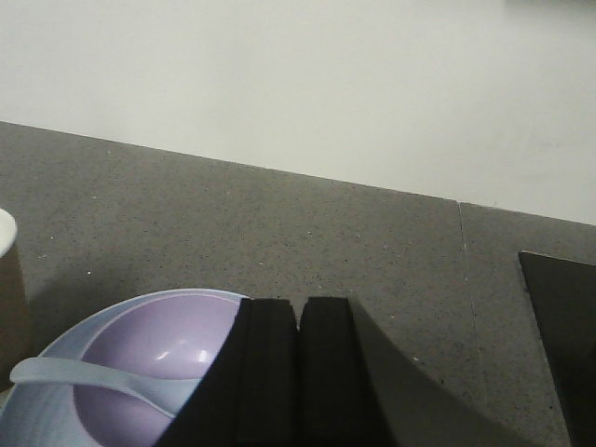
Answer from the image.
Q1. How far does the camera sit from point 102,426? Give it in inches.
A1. about 11.4 inches

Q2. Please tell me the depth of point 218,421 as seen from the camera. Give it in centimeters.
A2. about 7.1 centimeters

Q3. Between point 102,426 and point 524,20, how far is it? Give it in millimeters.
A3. about 555 millimeters

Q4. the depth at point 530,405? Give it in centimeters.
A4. about 37.2 centimeters

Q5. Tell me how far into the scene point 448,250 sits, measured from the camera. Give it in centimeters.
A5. about 54.0 centimeters

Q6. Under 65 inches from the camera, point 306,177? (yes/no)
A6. yes

